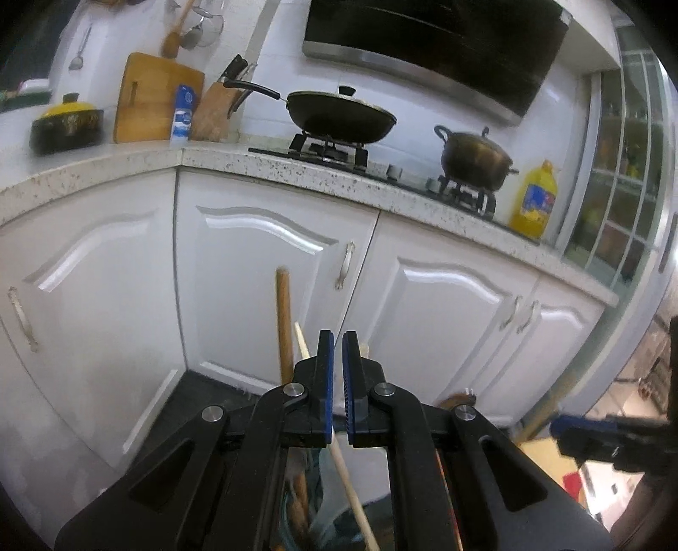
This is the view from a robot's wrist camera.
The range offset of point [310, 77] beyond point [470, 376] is 14 centimeters.
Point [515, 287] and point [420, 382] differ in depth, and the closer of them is point [515, 287].
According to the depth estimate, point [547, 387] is 70 centimeters from the camera.
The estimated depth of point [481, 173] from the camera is 63 centimeters.
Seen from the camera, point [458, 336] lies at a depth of 60 centimeters.
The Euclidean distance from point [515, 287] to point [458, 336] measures 19 centimeters.
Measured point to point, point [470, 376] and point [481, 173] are 60 centimeters apart.
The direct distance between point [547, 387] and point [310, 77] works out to 153 centimeters.
